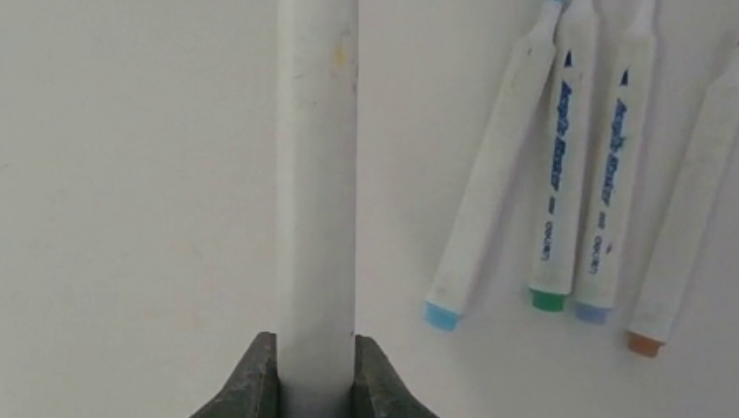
camera to the spot at (32, 73) distance pls
Reply in plain English.
Answer: 19.6 cm.
Is the spot at (145, 407) less than 9 cm out from the lens?
Answer: no
From this vantage point, how far off is the spot at (661, 115)? Reply in plain English.
Answer: Looks like 24.2 cm.
The spot at (294, 392) or the spot at (512, 342): which one is nearer the camera? Reply in plain English.
Answer: Closer: the spot at (294, 392)
Please report the distance between the lens and the spot at (178, 246). Reply in plain English.
Answer: It's 21.0 cm away.
camera to the spot at (480, 256) distance pls
Reply in plain English.
Answer: Depth: 22.8 cm.
